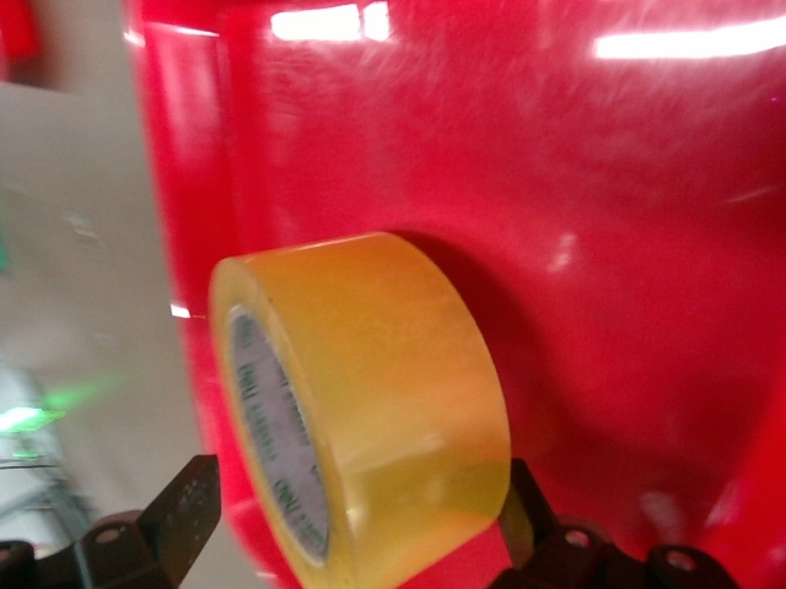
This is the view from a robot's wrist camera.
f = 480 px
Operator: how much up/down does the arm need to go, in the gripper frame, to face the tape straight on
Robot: up: 43mm
